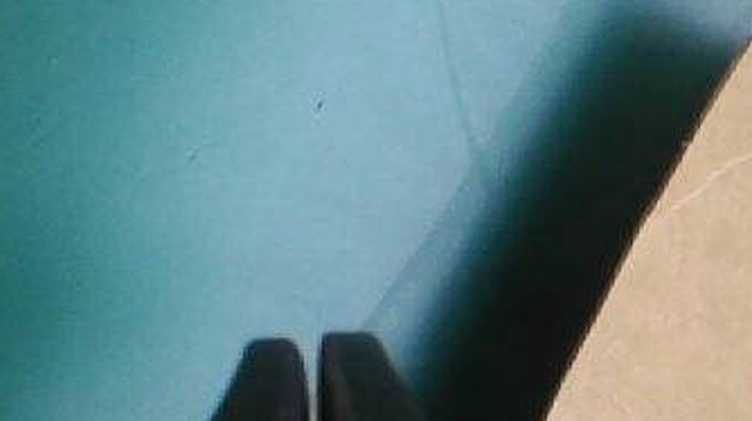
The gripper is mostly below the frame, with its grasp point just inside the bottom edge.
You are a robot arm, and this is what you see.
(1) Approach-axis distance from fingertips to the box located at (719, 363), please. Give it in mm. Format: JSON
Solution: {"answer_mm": 156}
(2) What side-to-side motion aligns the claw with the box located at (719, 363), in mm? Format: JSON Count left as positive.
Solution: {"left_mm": -112}
